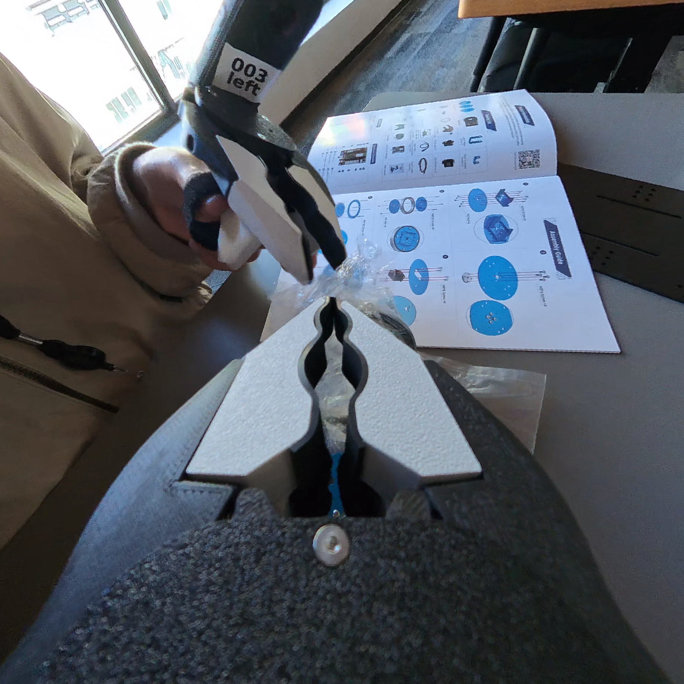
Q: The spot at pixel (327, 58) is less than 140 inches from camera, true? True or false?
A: true
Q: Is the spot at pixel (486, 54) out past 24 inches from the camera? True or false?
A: true
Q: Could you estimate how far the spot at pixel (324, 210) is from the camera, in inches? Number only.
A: 7.7
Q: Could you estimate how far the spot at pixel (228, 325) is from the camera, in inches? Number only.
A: 11.9
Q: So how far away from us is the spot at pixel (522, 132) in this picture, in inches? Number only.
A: 13.4
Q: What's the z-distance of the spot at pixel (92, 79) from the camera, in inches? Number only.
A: 52.4
